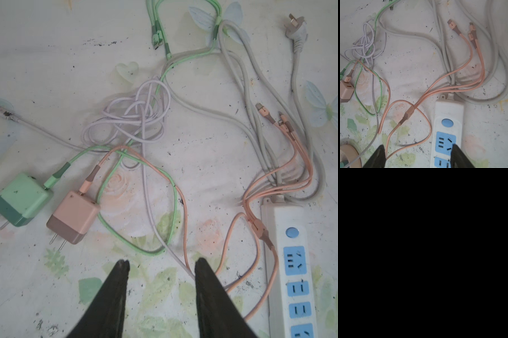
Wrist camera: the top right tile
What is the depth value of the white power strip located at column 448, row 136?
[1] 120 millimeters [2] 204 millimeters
2
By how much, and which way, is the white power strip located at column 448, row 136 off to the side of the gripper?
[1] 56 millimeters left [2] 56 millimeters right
2
